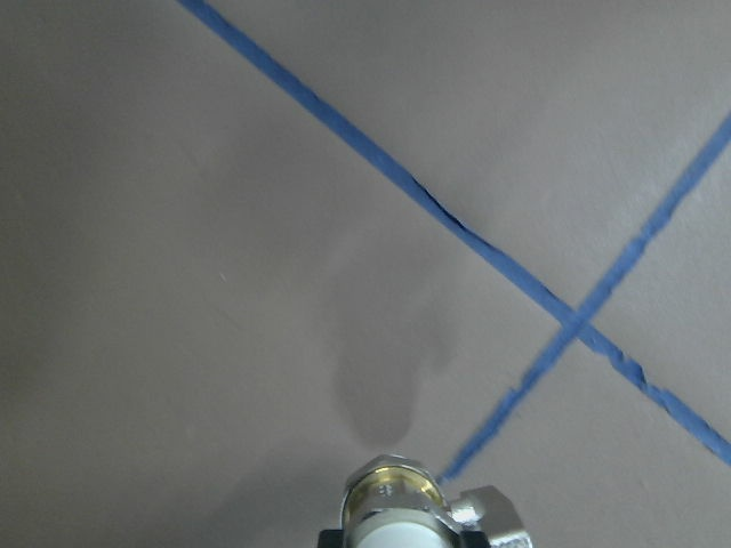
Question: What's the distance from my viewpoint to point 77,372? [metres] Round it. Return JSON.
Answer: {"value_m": 0.27}

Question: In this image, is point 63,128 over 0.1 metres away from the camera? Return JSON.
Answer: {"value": true}

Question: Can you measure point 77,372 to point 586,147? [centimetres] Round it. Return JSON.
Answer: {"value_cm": 29}

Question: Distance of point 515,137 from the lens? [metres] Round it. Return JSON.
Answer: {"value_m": 0.29}

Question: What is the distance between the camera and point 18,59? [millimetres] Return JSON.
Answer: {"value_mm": 276}

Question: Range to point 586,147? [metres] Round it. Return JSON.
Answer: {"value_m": 0.29}

